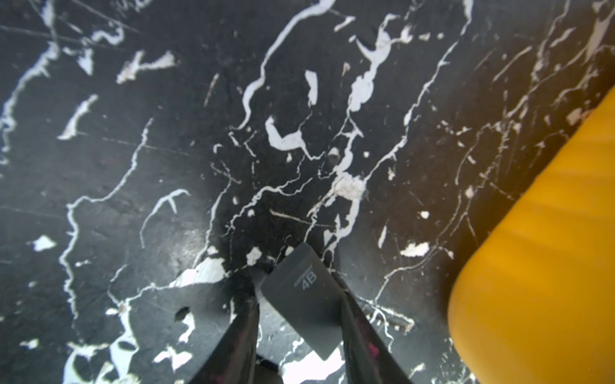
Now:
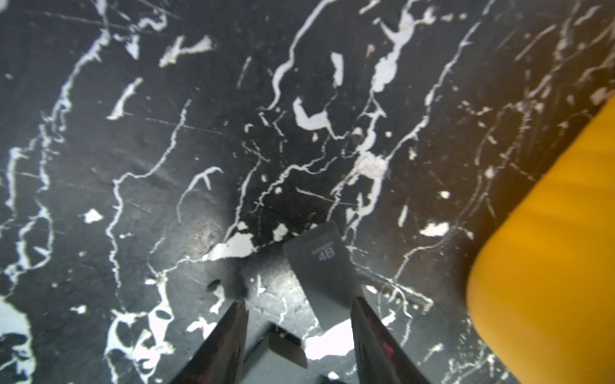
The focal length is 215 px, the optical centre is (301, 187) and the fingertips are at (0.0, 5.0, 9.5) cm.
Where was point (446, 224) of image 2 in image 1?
[426, 244]
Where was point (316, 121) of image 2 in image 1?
[290, 141]
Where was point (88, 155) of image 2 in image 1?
[37, 178]
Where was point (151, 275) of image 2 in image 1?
[112, 304]
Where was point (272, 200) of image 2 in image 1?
[244, 223]
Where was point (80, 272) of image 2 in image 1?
[31, 304]
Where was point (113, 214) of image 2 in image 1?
[68, 241]
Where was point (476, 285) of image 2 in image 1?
[456, 305]
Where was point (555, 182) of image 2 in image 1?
[534, 204]
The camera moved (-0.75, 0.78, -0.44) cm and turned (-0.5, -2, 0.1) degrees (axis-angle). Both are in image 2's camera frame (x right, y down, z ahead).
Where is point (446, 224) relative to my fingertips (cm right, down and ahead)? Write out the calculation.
Same point in image 1: (426, 244)
Lens distortion: small
Without the rotation = (426, 244) rotated by (0.5, 2, -0.1) degrees = (436, 243)
Disparity in y = 243 - 224 = 19 px
Pixels from centre = 243 - 187 = 56 px
Depth = (focal length · move down - pixels from centre · move ahead) / disparity = (215 · 0.78 - 56 · (-0.44)) / 19 = (167.7 - (-24.64)) / 19 = 192.34 / 19 = 10.1 cm
Right of the camera ≈ 6.8 cm
Down from the camera ≈ 1.6 cm
Offset = (right, down, depth) - fingertips = (6.8, 1.6, 10.1) - (0.0, 5.0, 9.5) = (6.8, -3.4, 0.6) cm
If I closed now, would that point be between the fingertips? no
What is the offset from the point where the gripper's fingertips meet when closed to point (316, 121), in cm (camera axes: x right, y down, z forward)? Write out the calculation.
Same point in image 1: (290, 141)
Lens distortion: small
Without the rotation = (290, 141) rotated by (0.5, 2, -0.1) degrees = (297, 139)
Disparity in x = 297 - 316 = -19 px
Pixels from centre = 297 - 301 = -4 px
Depth = (focal length · move right - pixels from centre · move ahead) / disparity = (215 · (-0.75) - (-4) · (-0.44)) / (-19) = (-161.25 - 1.76) / (-19) = -163.01 / (-19) = 8.6 cm
Right of the camera = (x - centre x) · depth / focal length = (316 - 301) · 8.6 / 215 = 0.6 cm
Down from the camera = (y - centre y) · depth / focal length = (121 - 187) · 8.6 / 215 = -2.6 cm
Offset = (right, down, depth) - fingertips = (0.6, -2.6, 8.6) - (0.0, 5.0, 9.5) = (0.6, -7.6, -0.9) cm
If I closed now, would that point be between the fingertips? no
